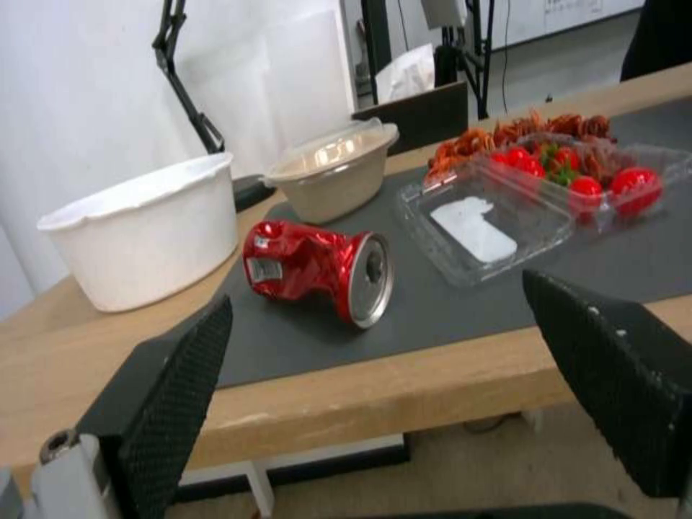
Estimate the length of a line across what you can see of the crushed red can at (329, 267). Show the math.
Actual size ≈ 13.1 cm
Edge pixels: (245, 238), (392, 290)
Apparent size = √((392 − 245)² + (290 − 238)²) = 156 px
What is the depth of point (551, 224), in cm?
28.7
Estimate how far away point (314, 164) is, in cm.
49.1
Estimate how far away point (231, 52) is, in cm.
75.2
